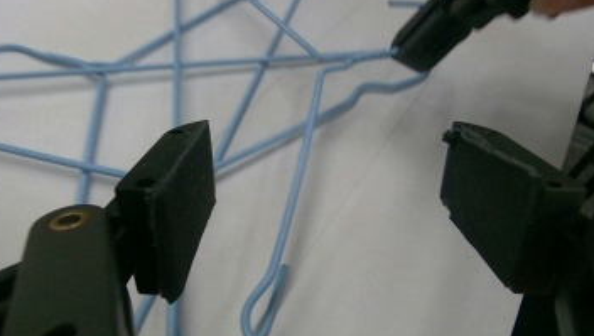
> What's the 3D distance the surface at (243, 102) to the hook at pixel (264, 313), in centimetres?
I get 14.3 centimetres.
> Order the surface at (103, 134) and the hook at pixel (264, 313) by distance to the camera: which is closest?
The hook at pixel (264, 313) is nearer the lens.
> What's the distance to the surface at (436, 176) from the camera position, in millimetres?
Close to 234 millimetres.
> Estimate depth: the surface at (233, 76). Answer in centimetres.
Around 27.4 centimetres.
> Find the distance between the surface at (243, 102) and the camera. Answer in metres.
It's about 0.259 metres away.
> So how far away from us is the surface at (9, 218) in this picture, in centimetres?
Depth: 20.2 centimetres.
